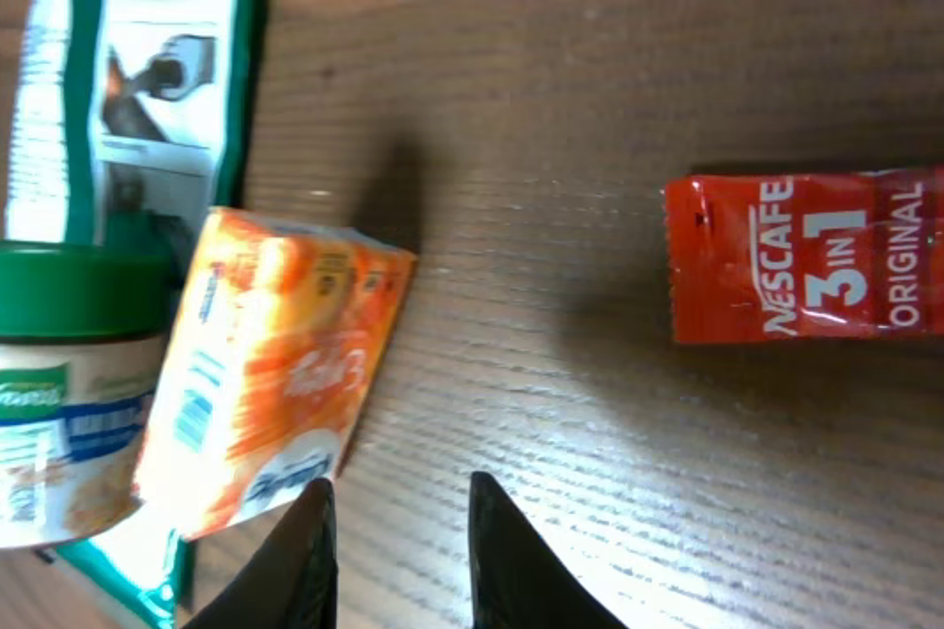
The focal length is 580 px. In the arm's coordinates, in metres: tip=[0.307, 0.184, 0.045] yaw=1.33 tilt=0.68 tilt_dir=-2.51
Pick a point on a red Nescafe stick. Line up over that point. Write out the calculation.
Red Nescafe stick: at (822, 252)
Going straight down, the gripper lands at: (513, 454)
Offset right in the picture ≈ 0.061 m
Offset up in the picture ≈ 0.047 m
Picture right, in the arm's axes = (cos(yaw), sin(yaw)) = (cos(1.33), sin(1.33)) = (0.238, 0.971)
Picture up, in the arm's axes = (-sin(yaw), cos(yaw)) = (-0.971, 0.238)
Move = offset right * picture right + offset up * picture up = 0.061 * (0.238, 0.971) + 0.047 * (-0.971, 0.238) = (-0.031, 0.070) m
Goal = tip + move = (0.307, 0.184) + (-0.031, 0.070) = (0.276, 0.254) m
Length of the move = sqrt((-0.031)^2 + 0.070^2) = 0.077 m
Lined up to begin with (within 0.02 m)? 0.077 >= 0.02, so no
